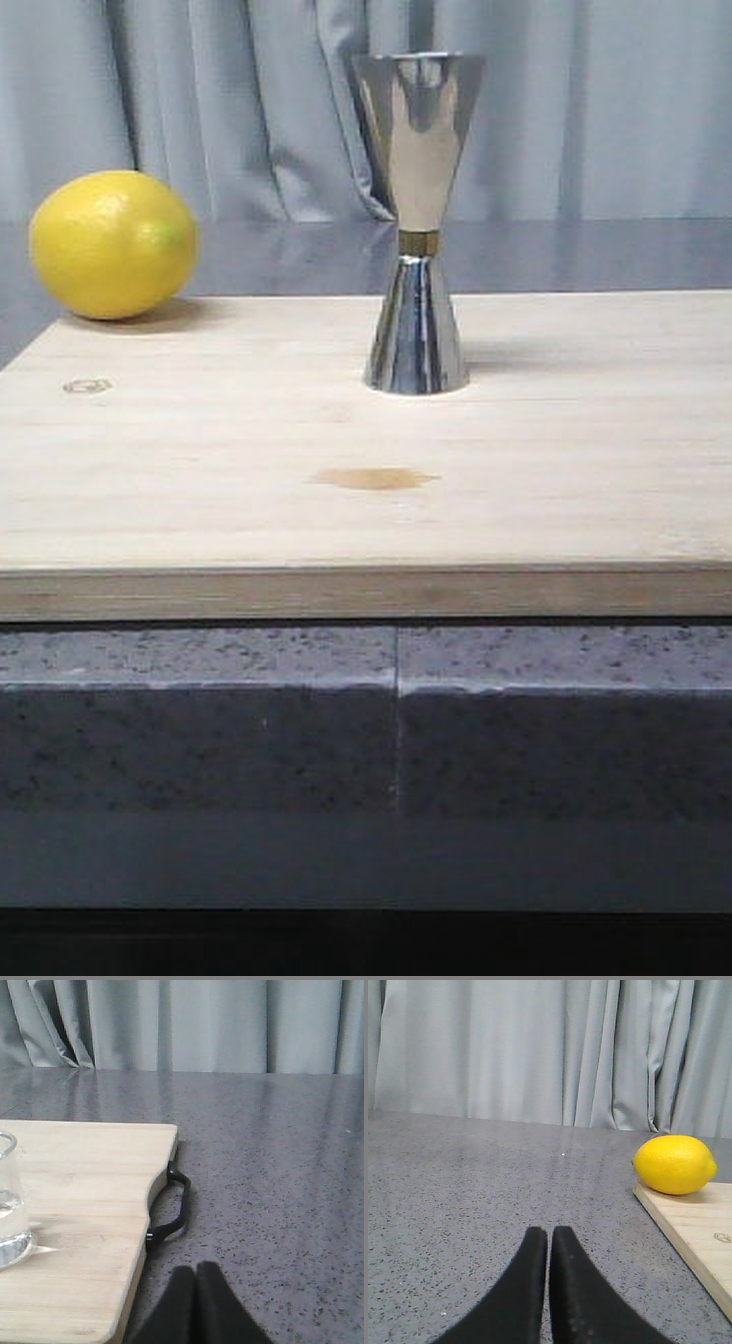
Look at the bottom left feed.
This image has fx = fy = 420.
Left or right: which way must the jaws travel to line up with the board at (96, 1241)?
left

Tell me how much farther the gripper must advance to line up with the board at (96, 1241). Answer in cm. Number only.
11.7

